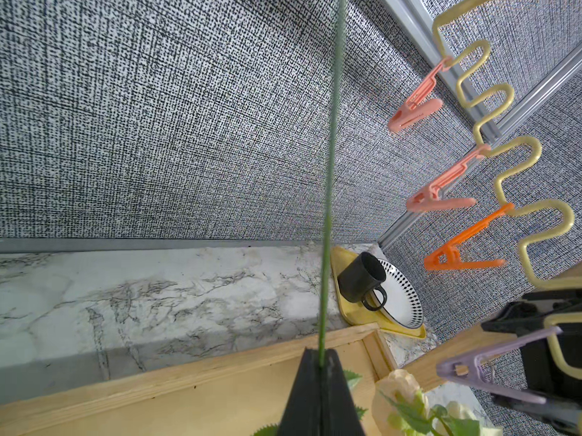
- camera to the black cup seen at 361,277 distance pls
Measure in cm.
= 53.4
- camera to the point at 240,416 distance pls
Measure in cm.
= 32.8
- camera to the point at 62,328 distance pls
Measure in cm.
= 30.7
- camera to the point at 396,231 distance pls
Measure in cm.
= 85.5
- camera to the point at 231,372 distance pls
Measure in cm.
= 34.1
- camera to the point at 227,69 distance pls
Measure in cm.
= 32.2
